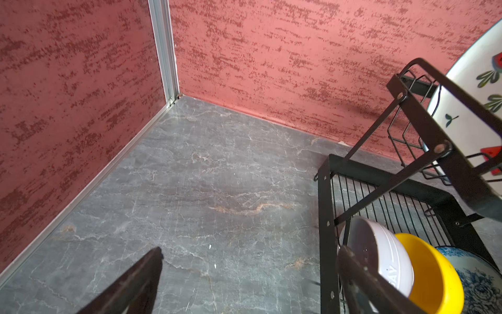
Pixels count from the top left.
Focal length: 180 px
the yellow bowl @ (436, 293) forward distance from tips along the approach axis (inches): 2.3
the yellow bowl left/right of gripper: right
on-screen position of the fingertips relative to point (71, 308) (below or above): above
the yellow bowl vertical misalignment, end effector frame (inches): 5.8 down
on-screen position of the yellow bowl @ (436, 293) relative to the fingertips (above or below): below
